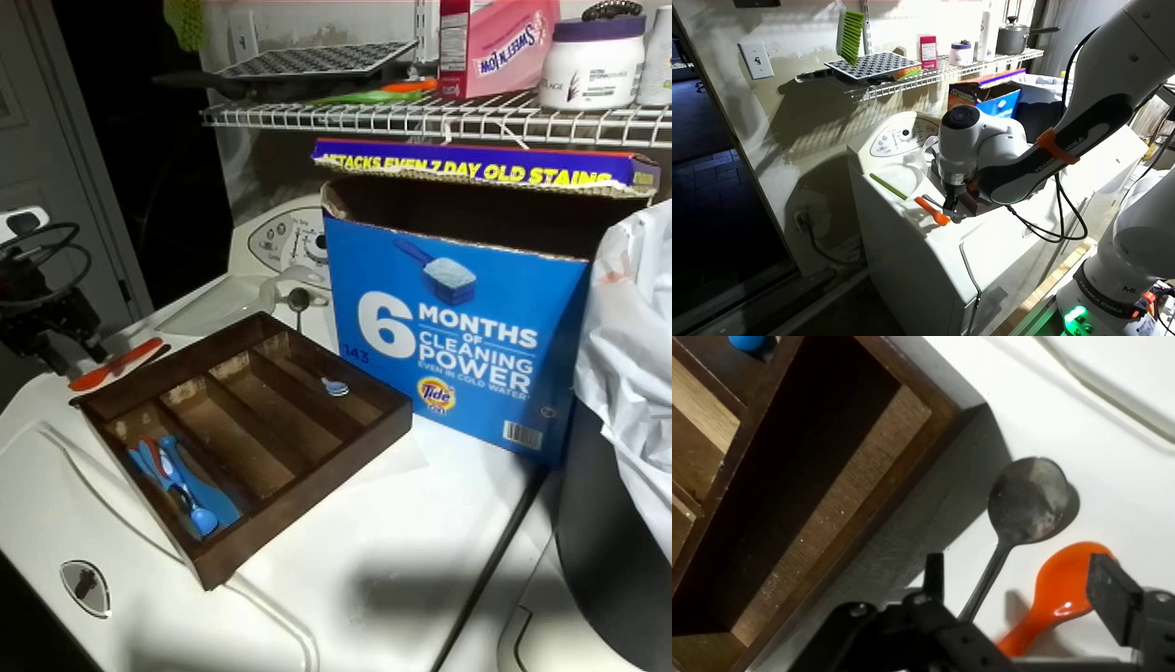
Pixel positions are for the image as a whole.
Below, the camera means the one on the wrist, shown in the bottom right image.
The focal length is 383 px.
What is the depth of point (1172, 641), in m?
0.094
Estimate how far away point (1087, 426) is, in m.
0.184
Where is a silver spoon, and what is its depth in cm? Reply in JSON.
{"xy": [1026, 500], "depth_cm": 20.1}
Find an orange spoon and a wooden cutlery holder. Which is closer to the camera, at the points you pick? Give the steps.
Orange spoon: pixel (1066, 581), depth ≈ 20.6 cm
Wooden cutlery holder: pixel (852, 488), depth ≈ 23.0 cm
Comparison: 20.6 < 23.0
Answer: orange spoon
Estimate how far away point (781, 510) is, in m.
0.256
